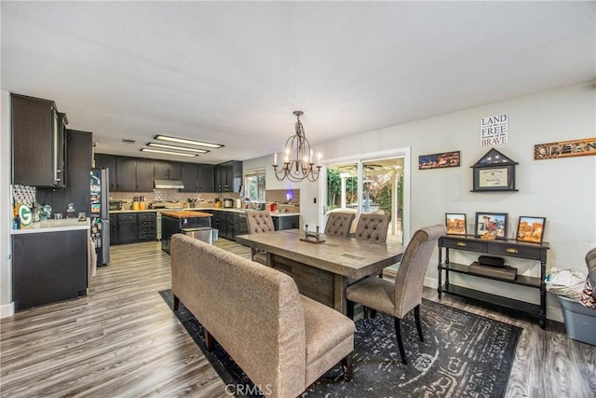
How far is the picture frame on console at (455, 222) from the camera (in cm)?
321.9
